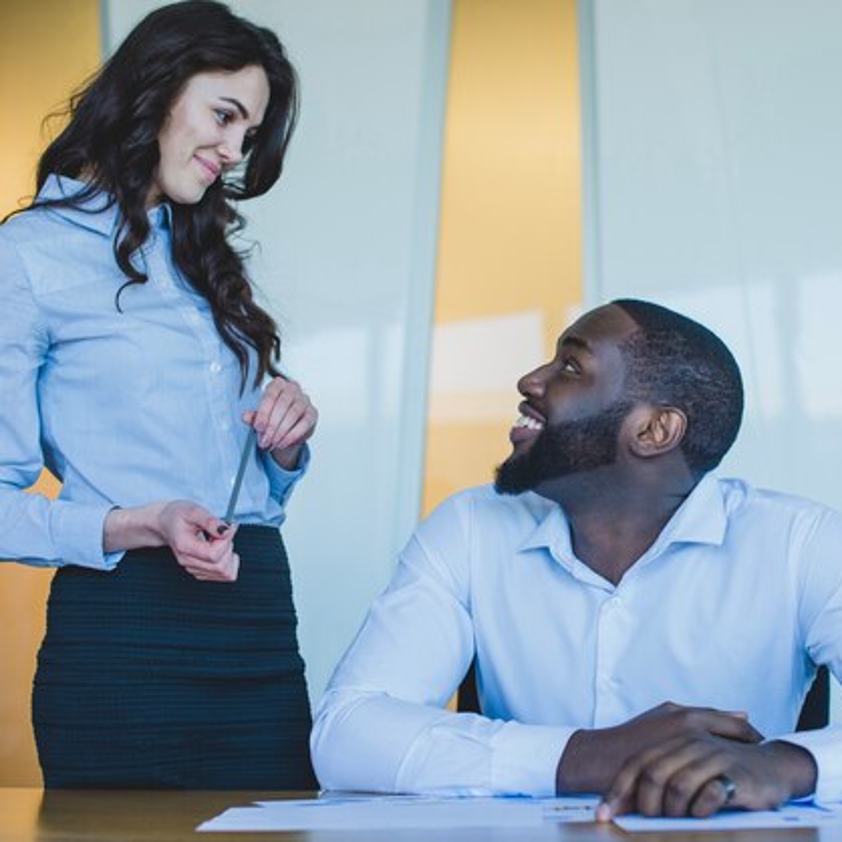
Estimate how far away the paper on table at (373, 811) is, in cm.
149.3
